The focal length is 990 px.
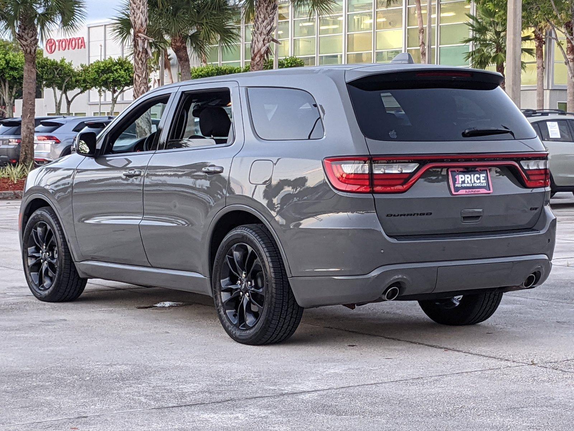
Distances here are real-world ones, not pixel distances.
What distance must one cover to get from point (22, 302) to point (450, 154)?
3.92 meters

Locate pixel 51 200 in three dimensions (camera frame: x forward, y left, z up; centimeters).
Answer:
(792, 189, 12)

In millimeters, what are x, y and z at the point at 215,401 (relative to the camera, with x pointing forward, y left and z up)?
(4789, 348, -900)

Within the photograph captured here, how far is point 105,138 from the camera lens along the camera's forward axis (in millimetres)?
7551

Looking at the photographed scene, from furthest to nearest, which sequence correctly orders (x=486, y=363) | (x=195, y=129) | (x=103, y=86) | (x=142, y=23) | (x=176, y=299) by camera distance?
(x=103, y=86)
(x=142, y=23)
(x=176, y=299)
(x=195, y=129)
(x=486, y=363)

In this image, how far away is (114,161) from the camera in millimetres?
7336

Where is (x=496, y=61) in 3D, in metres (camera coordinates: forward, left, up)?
(43.53, -9.21, 6.78)

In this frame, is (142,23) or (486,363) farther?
(142,23)

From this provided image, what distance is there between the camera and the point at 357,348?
242 inches

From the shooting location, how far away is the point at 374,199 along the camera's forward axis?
18.4 feet

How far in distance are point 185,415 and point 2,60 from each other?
5964 cm

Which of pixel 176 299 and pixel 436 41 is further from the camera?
pixel 436 41

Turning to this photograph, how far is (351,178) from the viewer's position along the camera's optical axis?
18.4 ft

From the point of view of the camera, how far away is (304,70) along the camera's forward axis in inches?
246

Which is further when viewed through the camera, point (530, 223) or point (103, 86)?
point (103, 86)

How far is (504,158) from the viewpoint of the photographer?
604 cm

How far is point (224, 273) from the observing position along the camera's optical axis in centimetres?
633

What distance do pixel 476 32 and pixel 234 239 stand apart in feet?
136

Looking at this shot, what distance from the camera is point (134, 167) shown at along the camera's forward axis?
23.2 ft

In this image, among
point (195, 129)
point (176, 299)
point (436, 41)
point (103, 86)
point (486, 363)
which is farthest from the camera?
point (103, 86)

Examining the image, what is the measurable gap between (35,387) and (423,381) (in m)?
2.01

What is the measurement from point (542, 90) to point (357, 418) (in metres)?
41.2

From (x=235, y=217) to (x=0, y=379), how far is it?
72.0 inches
